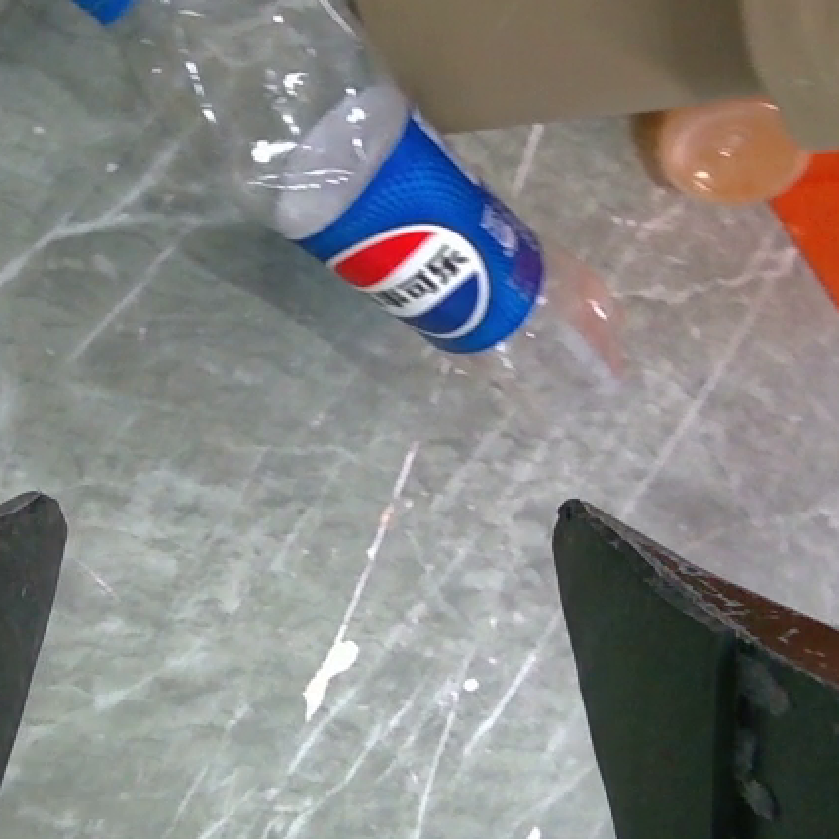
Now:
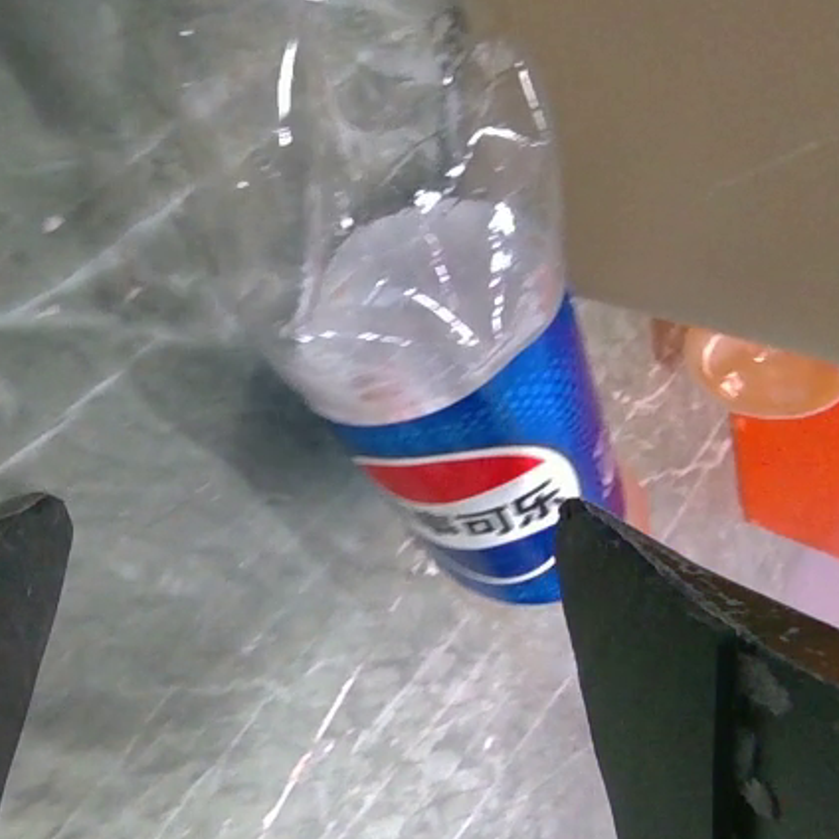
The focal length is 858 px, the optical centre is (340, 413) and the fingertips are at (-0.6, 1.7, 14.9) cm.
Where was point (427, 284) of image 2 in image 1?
[311, 142]
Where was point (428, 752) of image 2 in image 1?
[510, 520]
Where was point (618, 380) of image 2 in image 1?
[614, 208]
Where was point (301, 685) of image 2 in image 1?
[368, 453]
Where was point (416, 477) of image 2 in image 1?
[359, 266]
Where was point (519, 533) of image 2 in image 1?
[444, 290]
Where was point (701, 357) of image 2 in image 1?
[673, 167]
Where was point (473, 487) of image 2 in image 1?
[393, 262]
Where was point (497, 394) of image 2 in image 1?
[378, 193]
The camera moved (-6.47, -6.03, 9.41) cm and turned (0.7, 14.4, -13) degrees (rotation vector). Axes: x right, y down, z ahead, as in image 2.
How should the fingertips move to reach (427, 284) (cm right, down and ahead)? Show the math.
In image 1: (311, 142)
Lens distortion: small
With the camera's turn undone = (311, 142) rotated by (-0.7, -14.4, 13) degrees = (155, 121)
Shift in x = 155 - 427 = -272 px
Pixels from centre = 155 - 340 = -185 px
Depth = (focal length * move right - pixels from centre * move ahead) / shift = (858 * (-6.47) - (-185) * 9.41) / (-272) = (-5551.26 - (-1740.85)) / (-272) = -3810.41 / (-272) = 14.0 cm
Right of the camera = (x - centre x) * depth / focal length = (427 - 340) * 14.0 / 858 = 1.4 cm
Down from the camera = (y - centre y) * depth / focal length = (284 - 413) * 14.0 / 858 = -2.1 cm
From the fingertips = (right, down, depth) - fingertips = (1.4, -2.1, 14.0) - (-0.6, 1.7, 14.9) = (2.0, -3.8, -0.9) cm
Would the fingertips close on that exact spot? no
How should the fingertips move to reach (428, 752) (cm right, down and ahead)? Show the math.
In image 1: (510, 520)
Lens distortion: small
With the camera's turn undone = (510, 520) rotated by (-0.7, -14.4, 13) degrees = (265, 540)
Shift in y = 540 - 752 = -212 px
Pixels from centre = 540 - 413 = 127 px
Depth = (focal length * move down - pixels from centre * move ahead) / shift = (858 * (-6.03) - 127 * 9.41) / (-212) = (-5173.74 - 1195.07) / (-212) = -6368.81 / (-212) = 30.0 cm
Right of the camera = (x - centre x) * depth / focal length = (428 - 340) * 30.0 / 858 = 3.1 cm
Down from the camera = (y - centre y) * depth / focal length = (752 - 413) * 30.0 / 858 = 11.9 cm
From the fingertips = (right, down, depth) - fingertips = (3.1, 11.9, 30.0) - (-0.6, 1.7, 14.9) = (3.7, 10.2, 15.1) cm
Would the fingertips close on that exact spot? no
